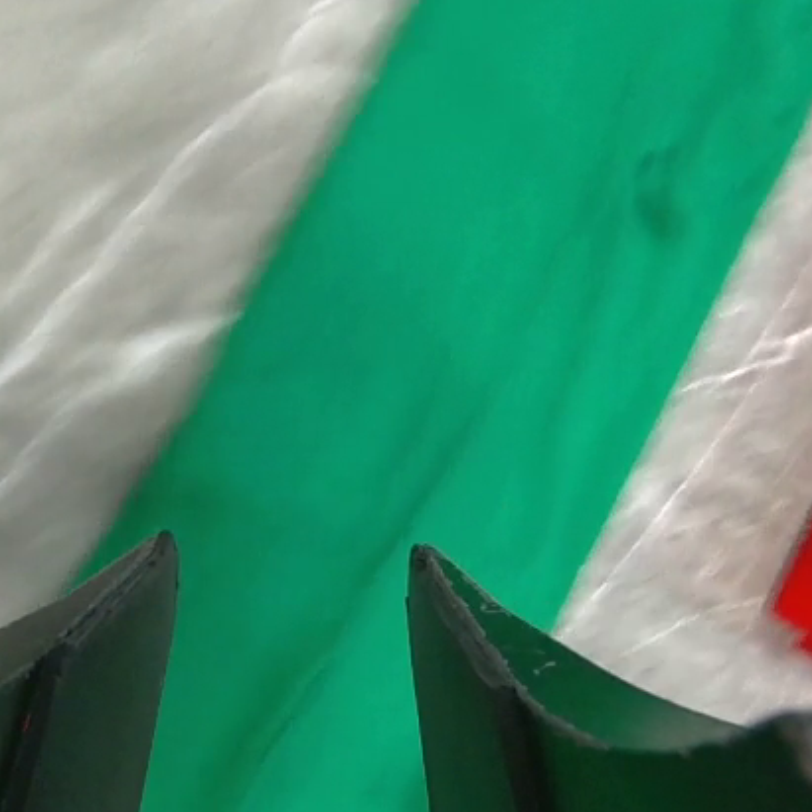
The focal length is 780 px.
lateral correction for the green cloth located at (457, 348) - right by 5.4 centimetres
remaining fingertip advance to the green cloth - 13.5 centimetres
